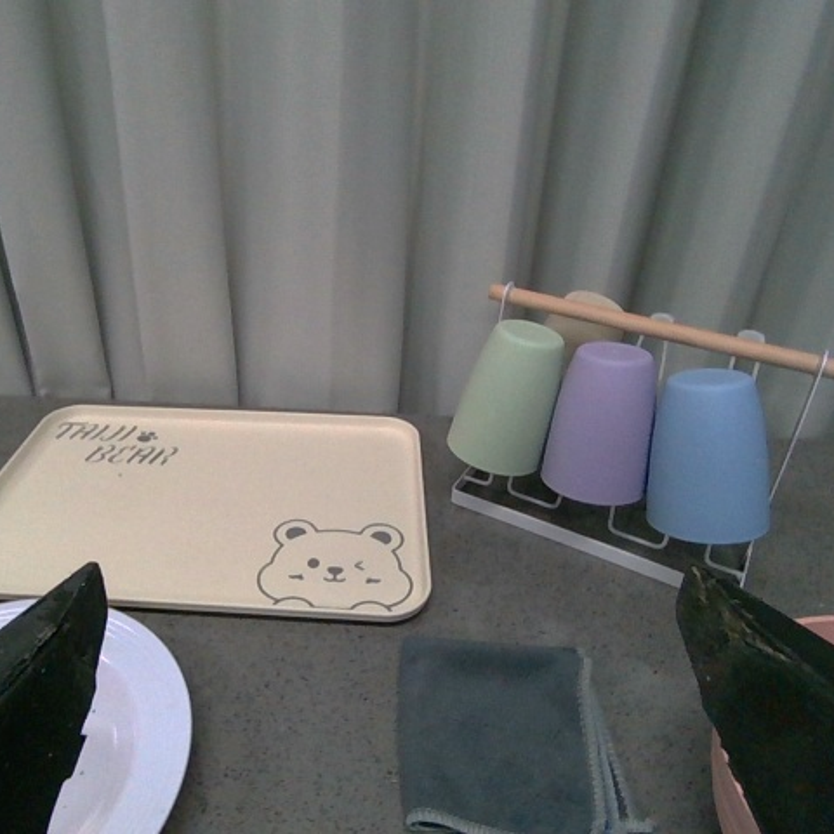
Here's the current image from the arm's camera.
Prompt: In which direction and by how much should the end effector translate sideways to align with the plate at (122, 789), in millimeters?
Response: Just about 114 millimeters left.

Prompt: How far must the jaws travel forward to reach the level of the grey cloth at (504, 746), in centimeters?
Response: 17.3 centimeters or so.

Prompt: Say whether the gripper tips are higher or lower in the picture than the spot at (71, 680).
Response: In the picture, the gripper tips appear higher than the spot at (71, 680).

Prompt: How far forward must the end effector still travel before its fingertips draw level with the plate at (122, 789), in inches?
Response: 5.6 inches or so.

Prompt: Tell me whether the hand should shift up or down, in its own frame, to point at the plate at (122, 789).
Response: To aim directly at the plate at (122, 789), the end effector must shift, in its own frame, down.

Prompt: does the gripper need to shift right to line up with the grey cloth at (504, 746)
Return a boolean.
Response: True

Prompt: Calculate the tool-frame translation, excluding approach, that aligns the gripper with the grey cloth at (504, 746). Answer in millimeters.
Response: It's 96 millimeters right and 286 millimeters down in the gripper's frame.

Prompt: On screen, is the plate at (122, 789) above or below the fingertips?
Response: In the image, the plate at (122, 789) is below the fingertips.

